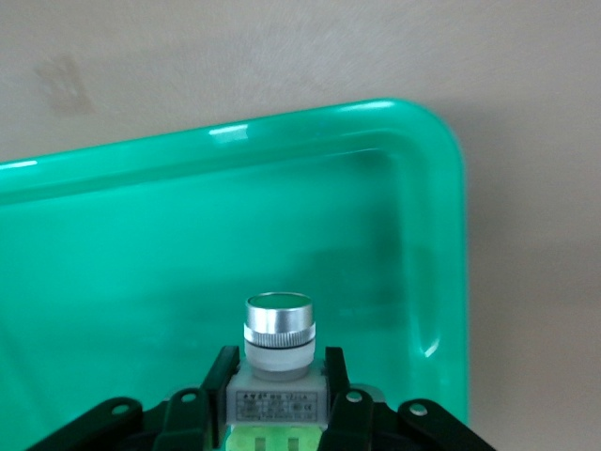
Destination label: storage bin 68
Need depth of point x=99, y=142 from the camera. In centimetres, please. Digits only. 19.1
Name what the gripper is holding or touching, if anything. The gripper is holding a push-button switch with a green top and a silver ring.
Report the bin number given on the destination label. The destination label gives bin number 68.
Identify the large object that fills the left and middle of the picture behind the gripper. It is a green plastic tray with rounded corners.
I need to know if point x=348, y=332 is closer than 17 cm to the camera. Nope.
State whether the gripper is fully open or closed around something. The gripper is closed around an object.
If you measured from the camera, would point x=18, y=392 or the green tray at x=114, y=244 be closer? green tray at x=114, y=244
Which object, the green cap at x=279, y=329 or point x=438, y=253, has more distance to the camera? point x=438, y=253
